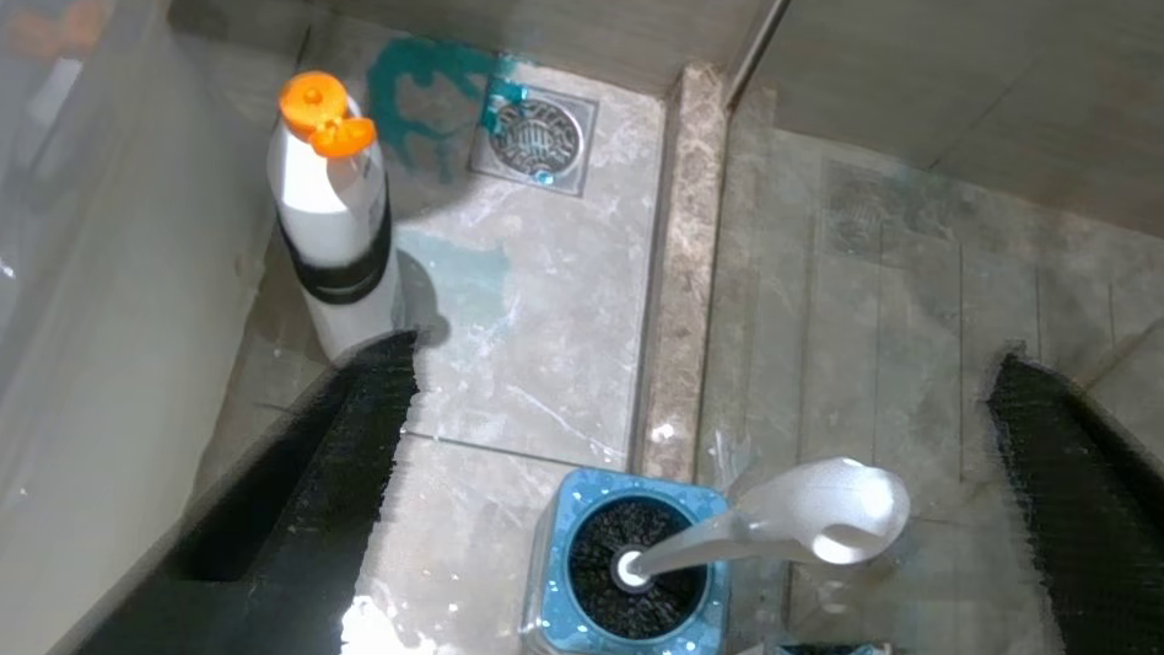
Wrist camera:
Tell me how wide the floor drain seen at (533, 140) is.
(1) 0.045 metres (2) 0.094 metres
2

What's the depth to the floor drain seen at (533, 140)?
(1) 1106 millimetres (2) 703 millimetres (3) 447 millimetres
2

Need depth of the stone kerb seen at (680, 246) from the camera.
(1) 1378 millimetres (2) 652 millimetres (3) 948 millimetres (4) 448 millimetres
2

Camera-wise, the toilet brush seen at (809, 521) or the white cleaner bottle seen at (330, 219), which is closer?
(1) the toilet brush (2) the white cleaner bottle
1

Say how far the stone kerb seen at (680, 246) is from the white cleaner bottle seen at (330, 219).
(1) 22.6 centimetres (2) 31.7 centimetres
2

